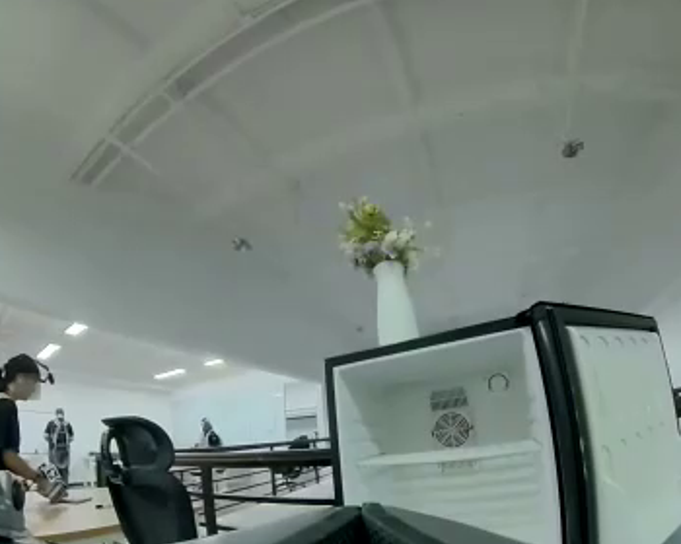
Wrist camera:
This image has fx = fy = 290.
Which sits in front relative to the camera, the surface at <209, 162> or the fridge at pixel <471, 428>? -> Measured from the camera, the closer of the surface at <209, 162> and the fridge at pixel <471, 428> is the fridge at pixel <471, 428>.
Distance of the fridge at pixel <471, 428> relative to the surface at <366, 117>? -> The fridge at pixel <471, 428> lies at a distance from the surface at <366, 117> of about 2.66 m.
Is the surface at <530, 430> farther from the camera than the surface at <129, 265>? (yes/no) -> No.
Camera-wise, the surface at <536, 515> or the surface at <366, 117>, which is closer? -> The surface at <536, 515> and the surface at <366, 117> differ in depth, and the closer of them is the surface at <536, 515>.
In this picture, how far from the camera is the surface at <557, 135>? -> From the lens, the surface at <557, 135> is about 2.40 m away.
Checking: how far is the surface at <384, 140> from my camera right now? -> The camera depth at the surface at <384, 140> is 2.76 m.
